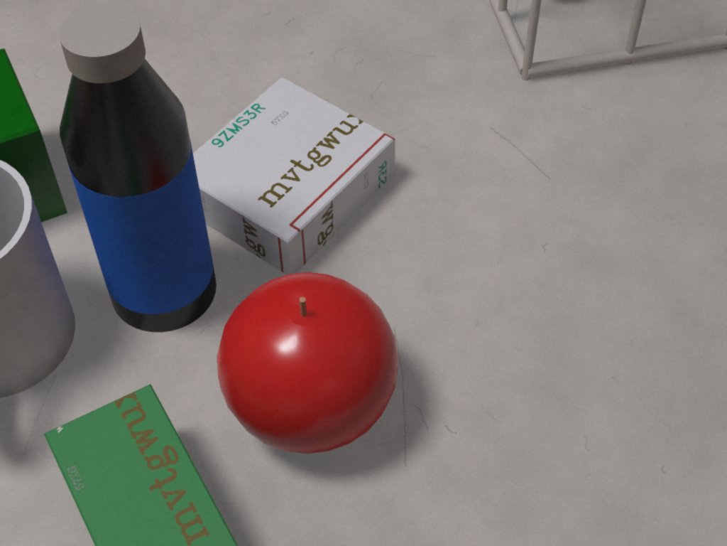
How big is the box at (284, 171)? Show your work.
True size ≈ 8.9 cm
Edges: (223, 234), (345, 111)
Size in the image = √((345 − 223)² + (234 − 111)²) = 173 px
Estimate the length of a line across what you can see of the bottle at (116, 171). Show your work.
True size ≈ 4.9 cm
Edges: (75, 184), (191, 149)
Size in the image = √((191 − 75)² + (184 − 149)²) = 121 px
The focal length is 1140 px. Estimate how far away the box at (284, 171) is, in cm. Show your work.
Depth = focal length × true size / size in the image = 1140 × 8.9 / 173 = 58.6 cm
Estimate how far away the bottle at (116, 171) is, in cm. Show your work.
Depth = focal length × true size / size in the image = 1140 × 4.9 / 121 = 46.2 cm
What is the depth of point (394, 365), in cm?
47.4
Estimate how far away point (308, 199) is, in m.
0.549
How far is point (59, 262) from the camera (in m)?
0.563
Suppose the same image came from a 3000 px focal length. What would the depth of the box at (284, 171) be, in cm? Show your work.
Depth = focal length × true size / size in the image = 3000 × 8.9 / 173 = 154.3 cm
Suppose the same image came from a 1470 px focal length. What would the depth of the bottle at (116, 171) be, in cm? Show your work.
Depth = focal length × true size / size in the image = 1470 × 4.9 / 121 = 59.5 cm
